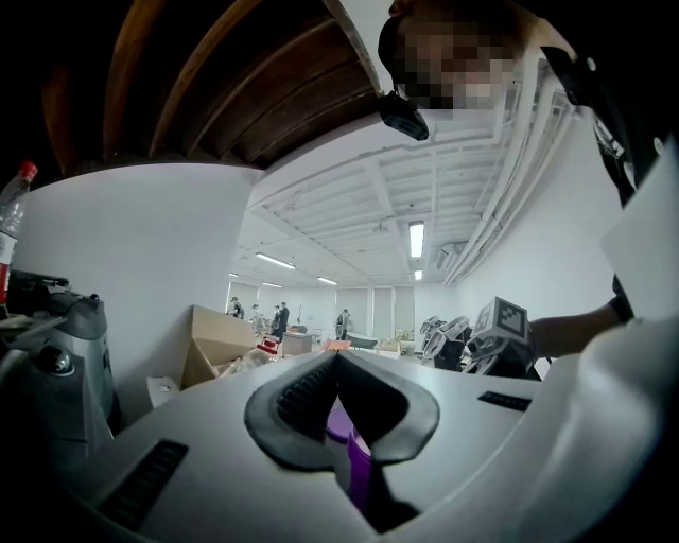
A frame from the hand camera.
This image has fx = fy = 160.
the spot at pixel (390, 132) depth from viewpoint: 85 centimetres
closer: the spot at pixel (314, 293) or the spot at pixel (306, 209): the spot at pixel (306, 209)
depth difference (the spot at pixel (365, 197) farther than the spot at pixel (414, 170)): 50 centimetres
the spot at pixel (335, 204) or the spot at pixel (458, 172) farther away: the spot at pixel (335, 204)
